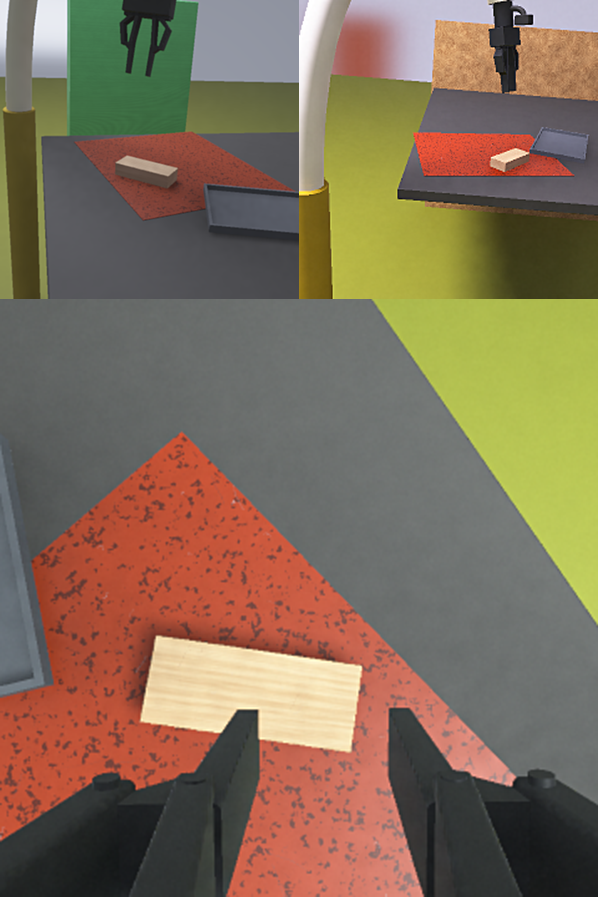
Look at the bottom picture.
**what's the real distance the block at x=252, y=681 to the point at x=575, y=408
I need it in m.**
about 1.022 m

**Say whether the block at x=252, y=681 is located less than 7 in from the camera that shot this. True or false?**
false

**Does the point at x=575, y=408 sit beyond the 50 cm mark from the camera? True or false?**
true

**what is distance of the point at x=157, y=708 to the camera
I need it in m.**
about 0.336 m

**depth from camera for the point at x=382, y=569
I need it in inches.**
about 14.8 in

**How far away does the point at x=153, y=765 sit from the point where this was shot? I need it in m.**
about 0.358 m

